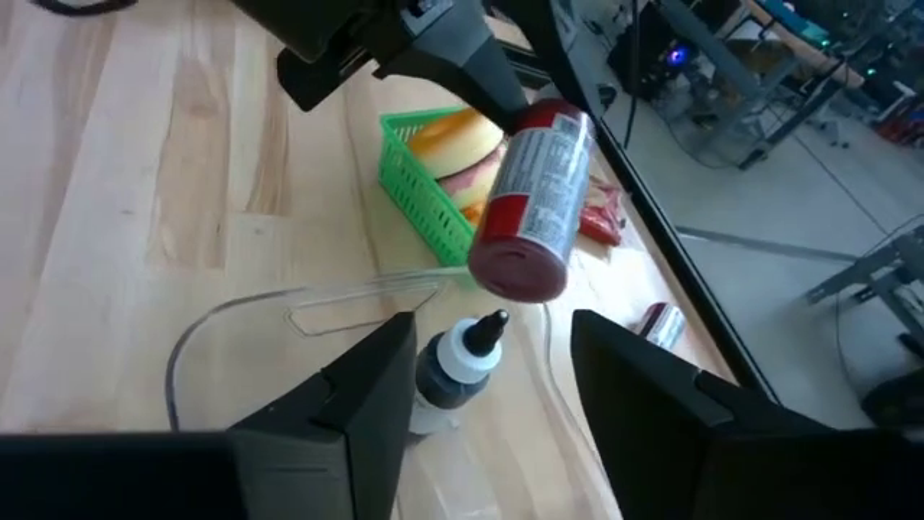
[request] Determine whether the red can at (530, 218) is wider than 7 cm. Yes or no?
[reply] No
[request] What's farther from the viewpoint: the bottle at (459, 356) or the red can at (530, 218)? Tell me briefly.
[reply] I'd go with the bottle.
